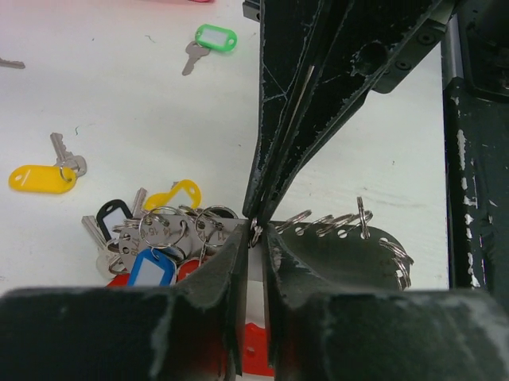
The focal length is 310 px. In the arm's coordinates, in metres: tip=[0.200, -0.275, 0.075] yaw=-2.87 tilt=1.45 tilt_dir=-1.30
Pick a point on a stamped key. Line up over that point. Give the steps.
Stamped key: pixel (75, 162)
Where the gripper would land: (254, 229)
Offset right in the image: about -0.135 m
Offset up in the image: about 0.081 m
Image right, in the arm's axes = (cos(yaw), sin(yaw)) = (cos(-2.87), sin(-2.87)) = (-0.963, -0.268)
Image up, in the arm's axes = (-sin(yaw), cos(yaw)) = (0.268, -0.963)
Move = offset right * image right + offset up * image up = -0.135 * (-0.963, -0.268) + 0.081 * (0.268, -0.963) = (0.152, -0.042) m
Target = tip + move = (0.200, -0.275) + (0.152, -0.042) = (0.352, -0.317) m
Length of the move = sqrt(0.152^2 + (-0.042)^2) = 0.158 m
Already lined up (within 0.02 m)? 0.158 >= 0.02, so no
